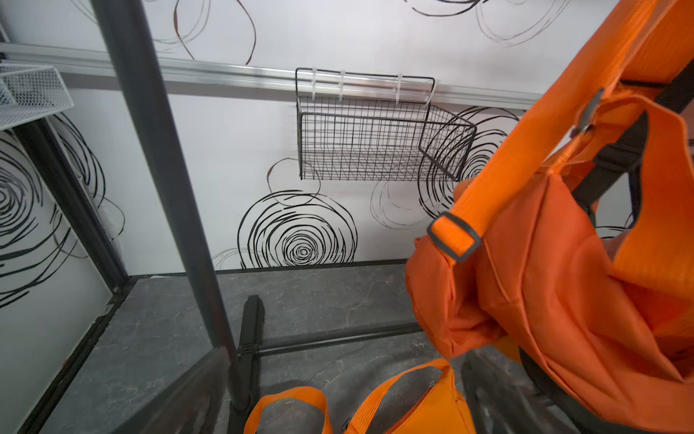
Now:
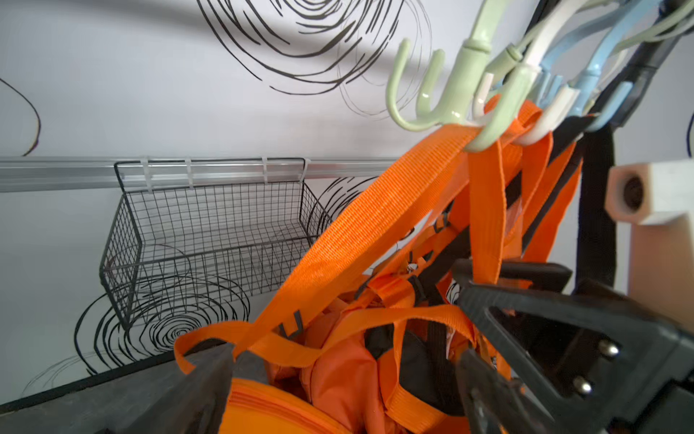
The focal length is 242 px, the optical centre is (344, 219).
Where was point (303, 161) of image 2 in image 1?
[432, 81]
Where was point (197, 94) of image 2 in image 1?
[355, 16]
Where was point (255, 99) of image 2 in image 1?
[398, 21]
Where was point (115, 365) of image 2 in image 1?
[257, 265]
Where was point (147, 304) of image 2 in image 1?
[285, 216]
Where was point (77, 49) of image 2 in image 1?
out of view
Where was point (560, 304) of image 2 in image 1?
moved
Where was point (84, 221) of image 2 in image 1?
[262, 129]
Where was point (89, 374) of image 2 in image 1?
[241, 267]
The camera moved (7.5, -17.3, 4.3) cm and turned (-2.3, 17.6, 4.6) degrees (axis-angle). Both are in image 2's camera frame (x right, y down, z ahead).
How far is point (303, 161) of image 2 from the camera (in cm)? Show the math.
In image 1: (432, 81)
Lens distortion: small, but non-square pixels can throw off triangulation
Depth by eye ≈ 43.1 cm
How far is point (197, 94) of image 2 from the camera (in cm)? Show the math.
In image 1: (355, 16)
Lens distortion: small, but non-square pixels can throw off triangulation
Depth by eye ≈ 34.1 cm
